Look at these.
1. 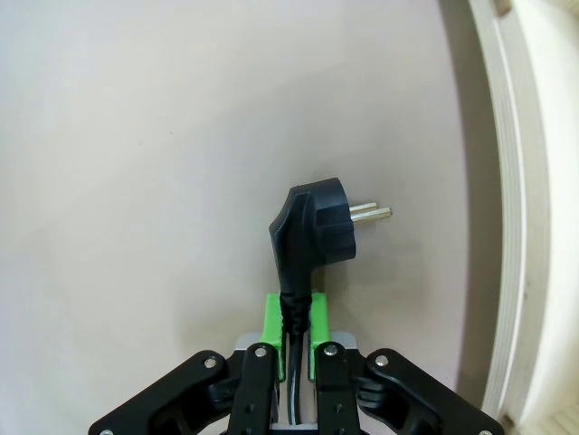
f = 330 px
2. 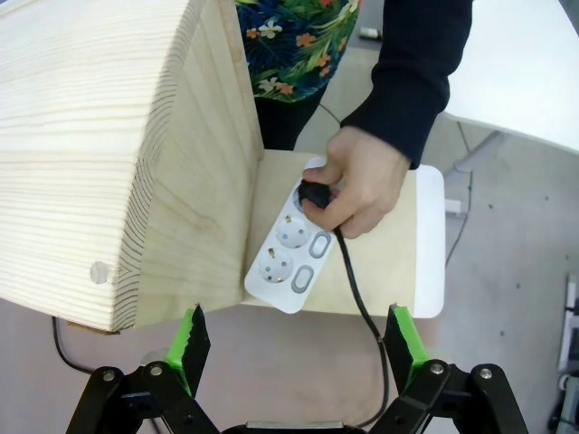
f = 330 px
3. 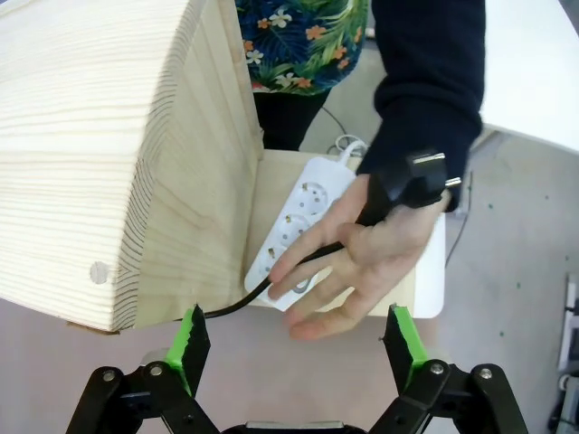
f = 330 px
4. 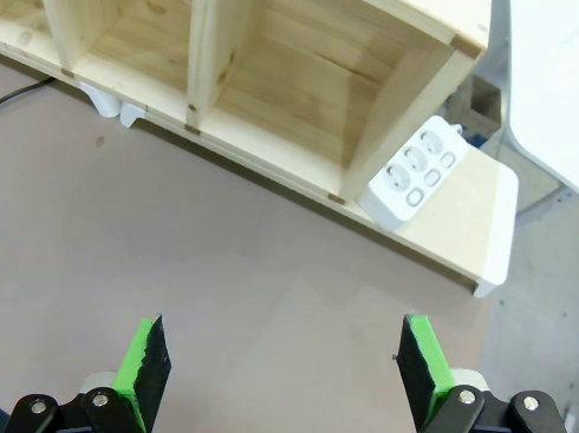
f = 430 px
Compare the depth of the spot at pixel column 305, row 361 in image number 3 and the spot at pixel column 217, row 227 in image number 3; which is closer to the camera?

The spot at pixel column 217, row 227 in image number 3.

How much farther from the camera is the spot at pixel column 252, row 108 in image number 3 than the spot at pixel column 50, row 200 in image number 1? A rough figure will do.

16 cm.

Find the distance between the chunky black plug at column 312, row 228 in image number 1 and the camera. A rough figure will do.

12 cm.

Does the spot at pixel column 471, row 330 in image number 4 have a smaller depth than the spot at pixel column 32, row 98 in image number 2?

No.

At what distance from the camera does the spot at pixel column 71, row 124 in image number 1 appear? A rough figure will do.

16 cm.

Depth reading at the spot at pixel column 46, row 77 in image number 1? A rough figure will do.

16 cm.

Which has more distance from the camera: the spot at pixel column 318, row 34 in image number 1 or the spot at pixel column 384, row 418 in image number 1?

The spot at pixel column 318, row 34 in image number 1.

